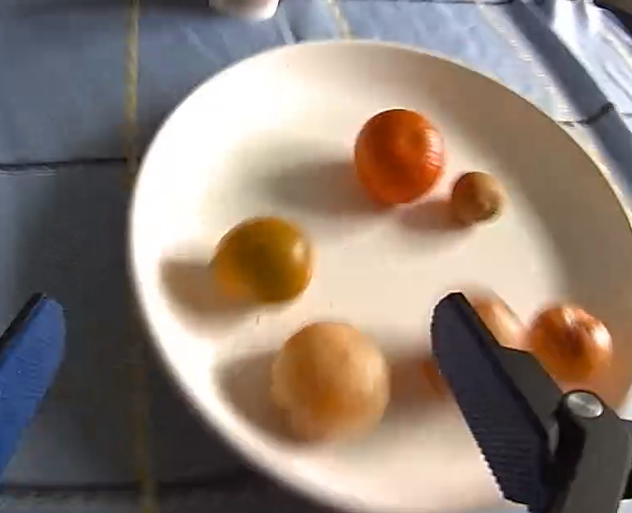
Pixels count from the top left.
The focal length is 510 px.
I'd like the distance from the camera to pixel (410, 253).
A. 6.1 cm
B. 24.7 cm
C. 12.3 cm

B

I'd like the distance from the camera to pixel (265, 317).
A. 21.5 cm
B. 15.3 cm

A

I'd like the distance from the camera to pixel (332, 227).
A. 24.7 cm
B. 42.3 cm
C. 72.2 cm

A

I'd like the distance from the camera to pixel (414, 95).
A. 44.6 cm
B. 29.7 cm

B

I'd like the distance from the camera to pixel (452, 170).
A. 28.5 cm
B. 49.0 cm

A

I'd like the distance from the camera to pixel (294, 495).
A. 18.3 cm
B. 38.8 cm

A

